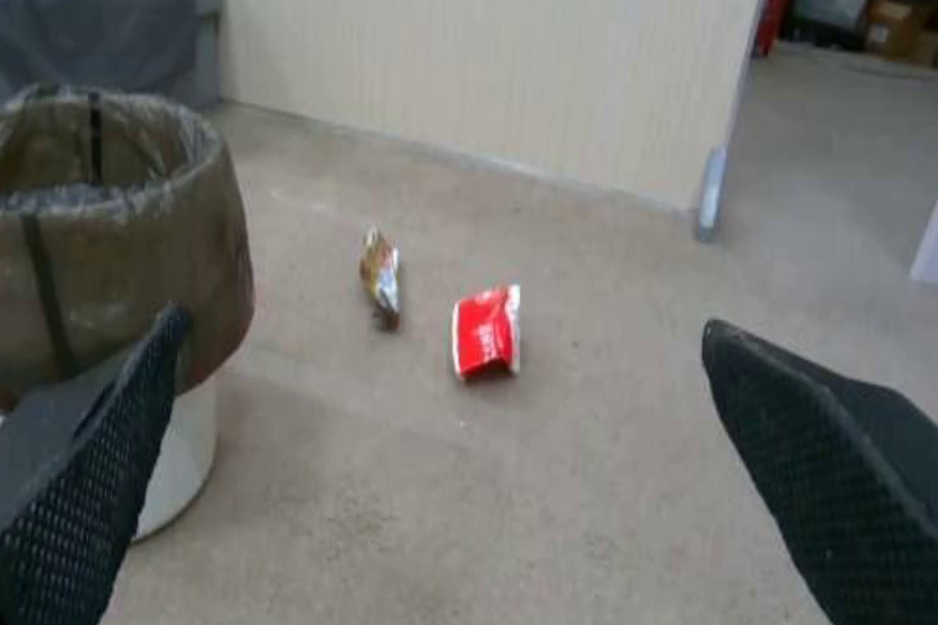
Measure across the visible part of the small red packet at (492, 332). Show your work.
Actual size ≈ 9.4 cm
Edges: (452, 332), (519, 332)
Size in pixels = 519 − 452 = 67 px
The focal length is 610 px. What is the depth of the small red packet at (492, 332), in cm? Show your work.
Depth = focal length × actual size / size in pixels = 610 × 9.4 / 67 = 85.6 cm
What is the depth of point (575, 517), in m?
0.633
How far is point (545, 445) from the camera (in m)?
0.715
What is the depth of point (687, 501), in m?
0.662
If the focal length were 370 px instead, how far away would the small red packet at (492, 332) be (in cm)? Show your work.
Depth = focal length × actual size / size in pixels = 370 × 9.4 / 67 = 51.9 cm
